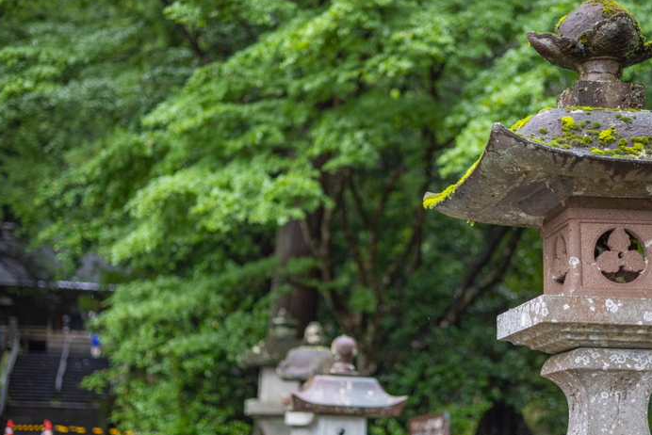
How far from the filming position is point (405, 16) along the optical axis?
391 inches

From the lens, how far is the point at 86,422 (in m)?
20.1

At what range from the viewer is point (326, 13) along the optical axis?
9.37 m

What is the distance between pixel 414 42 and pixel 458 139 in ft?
4.02

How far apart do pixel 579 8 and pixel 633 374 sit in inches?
77.8

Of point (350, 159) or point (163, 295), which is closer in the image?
point (350, 159)

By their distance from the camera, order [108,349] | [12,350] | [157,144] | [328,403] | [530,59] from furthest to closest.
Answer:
1. [12,350]
2. [108,349]
3. [157,144]
4. [530,59]
5. [328,403]

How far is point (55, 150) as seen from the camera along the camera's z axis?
551 inches

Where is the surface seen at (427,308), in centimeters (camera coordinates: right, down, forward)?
(173, 155, 1428)

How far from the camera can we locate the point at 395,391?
13.2 metres

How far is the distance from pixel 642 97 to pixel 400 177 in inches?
356

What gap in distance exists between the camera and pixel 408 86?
521 inches

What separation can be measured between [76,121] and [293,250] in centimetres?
396

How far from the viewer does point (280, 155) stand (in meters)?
12.2

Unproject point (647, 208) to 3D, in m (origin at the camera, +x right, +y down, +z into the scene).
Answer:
(1.66, -0.05, 4.26)

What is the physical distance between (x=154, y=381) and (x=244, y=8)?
7049 mm

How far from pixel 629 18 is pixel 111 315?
30.9ft

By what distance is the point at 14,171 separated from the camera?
45.5ft

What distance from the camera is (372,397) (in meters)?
7.41

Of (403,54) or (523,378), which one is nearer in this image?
(403,54)

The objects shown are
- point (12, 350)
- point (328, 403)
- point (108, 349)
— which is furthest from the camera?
point (12, 350)

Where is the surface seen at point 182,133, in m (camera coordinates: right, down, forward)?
(-1.81, -1.06, 10.86)

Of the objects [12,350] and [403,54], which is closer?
[403,54]
